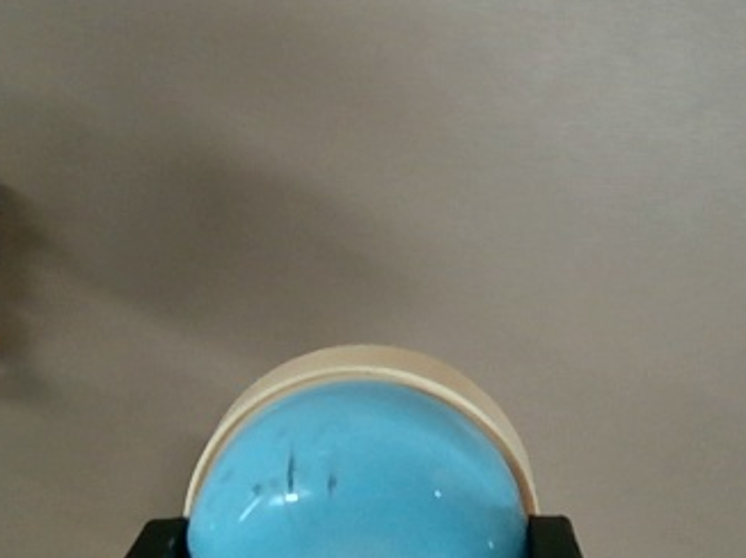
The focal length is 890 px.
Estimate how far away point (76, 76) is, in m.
0.30
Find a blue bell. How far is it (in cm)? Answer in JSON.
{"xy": [358, 552], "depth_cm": 13.0}
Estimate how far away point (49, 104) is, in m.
0.30
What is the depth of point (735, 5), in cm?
29.8
